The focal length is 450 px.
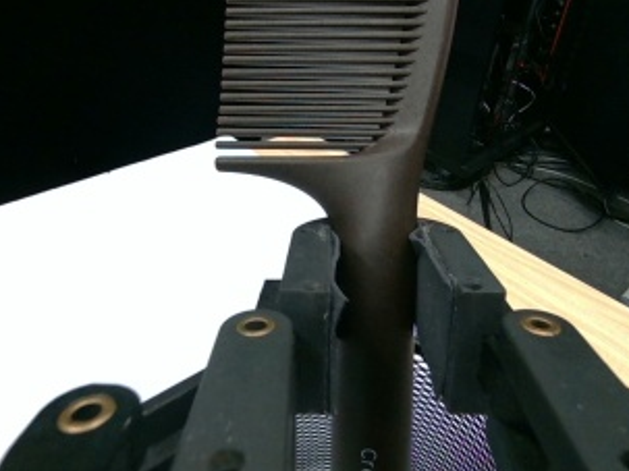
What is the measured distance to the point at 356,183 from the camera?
0.094 metres

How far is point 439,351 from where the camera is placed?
0.081m

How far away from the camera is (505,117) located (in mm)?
1611

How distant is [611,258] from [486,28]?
0.769m

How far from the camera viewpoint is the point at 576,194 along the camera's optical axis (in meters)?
1.533

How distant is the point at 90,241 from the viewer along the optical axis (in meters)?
0.326

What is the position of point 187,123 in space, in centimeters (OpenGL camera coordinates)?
(-12.1, 10.7, -43.6)

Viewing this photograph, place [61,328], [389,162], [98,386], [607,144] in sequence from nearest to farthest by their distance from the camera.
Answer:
[98,386] < [389,162] < [61,328] < [607,144]

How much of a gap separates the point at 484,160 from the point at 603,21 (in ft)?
1.814

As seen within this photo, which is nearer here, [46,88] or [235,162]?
[235,162]

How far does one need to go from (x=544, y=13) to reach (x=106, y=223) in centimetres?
167.6

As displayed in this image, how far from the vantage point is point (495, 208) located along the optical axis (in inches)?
57.68

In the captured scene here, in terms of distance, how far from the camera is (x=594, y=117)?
1426 millimetres

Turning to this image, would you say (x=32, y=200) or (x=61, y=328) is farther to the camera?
(x=32, y=200)

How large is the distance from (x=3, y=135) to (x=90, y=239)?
111 millimetres

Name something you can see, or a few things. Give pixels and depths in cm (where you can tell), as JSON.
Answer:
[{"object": "comb", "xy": [353, 106], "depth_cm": 9.5}, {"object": "black mesh cup", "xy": [447, 438]}]

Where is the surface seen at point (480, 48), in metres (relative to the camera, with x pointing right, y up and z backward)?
(0.501, 0.563, -1.324)

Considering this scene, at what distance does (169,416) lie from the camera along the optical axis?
0.224 feet
